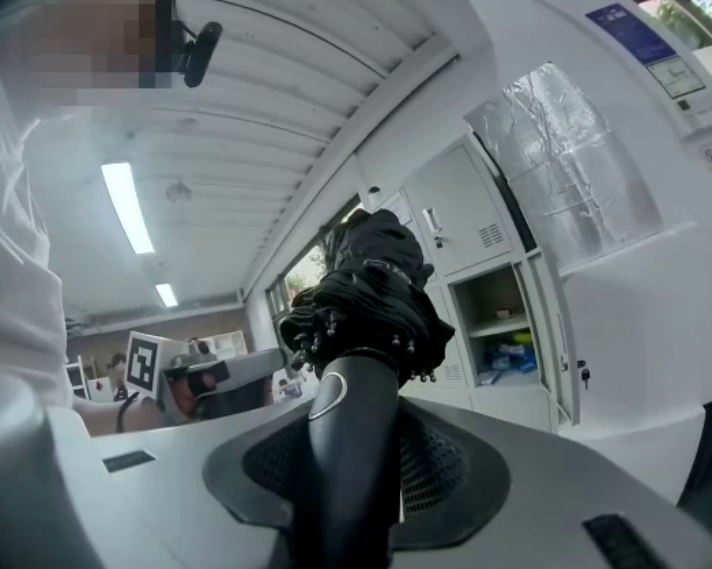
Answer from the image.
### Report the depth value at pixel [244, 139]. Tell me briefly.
Close to 1367 mm.

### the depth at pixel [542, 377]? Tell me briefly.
It's about 490 mm away.

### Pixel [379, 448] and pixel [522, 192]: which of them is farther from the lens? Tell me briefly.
Pixel [522, 192], by depth.

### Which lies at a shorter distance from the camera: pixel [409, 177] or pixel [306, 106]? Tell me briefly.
The nearer one is pixel [409, 177].

